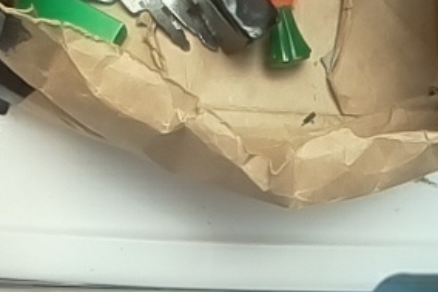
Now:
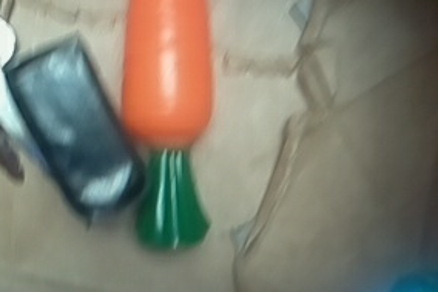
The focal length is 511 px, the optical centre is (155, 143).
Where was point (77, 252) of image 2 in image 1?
[230, 88]
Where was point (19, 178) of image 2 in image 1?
[186, 47]
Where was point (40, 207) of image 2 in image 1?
[203, 64]
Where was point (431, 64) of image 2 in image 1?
out of view
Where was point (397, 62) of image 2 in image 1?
out of view
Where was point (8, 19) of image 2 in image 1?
out of view
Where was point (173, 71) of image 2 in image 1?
out of view
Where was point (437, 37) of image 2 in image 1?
out of view
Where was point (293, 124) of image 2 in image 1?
out of view
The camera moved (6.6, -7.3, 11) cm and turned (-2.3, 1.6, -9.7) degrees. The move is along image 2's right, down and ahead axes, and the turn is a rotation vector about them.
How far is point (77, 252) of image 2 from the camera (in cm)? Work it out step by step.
In image 1: (230, 88)
Lens distortion: small
With the camera's turn undone = (230, 88) rotated by (2.3, -1.6, 9.7) degrees = (226, 80)
Parallax in y = 80 − 252 = -172 px
Pixels from centre = 80 − 143 = -63 px
Depth = (focal length × move down − pixels from centre × move ahead) / parallax = (511 × (-7.3) − (-63) × 11) / (-172) = (-3730.3 − (-693)) / (-172) = -3037.3 / (-172) = 17.7 cm
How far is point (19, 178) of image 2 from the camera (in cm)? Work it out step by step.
In image 1: (186, 47)
Lens distortion: small
With the camera's turn undone = (186, 47) rotated by (2.3, -1.6, 9.7) degrees = (190, 31)
Parallax in x = 190 − 19 = 171 px
Pixels from centre = 190 − 155 = 35 px
Depth = (focal length × move right − pixels from centre × move ahead) / parallax = (511 × 6.6 − 35 × 11) / 171 = (3372.6 − 385) / 171 = 2987.6 / 171 = 17.5 cm
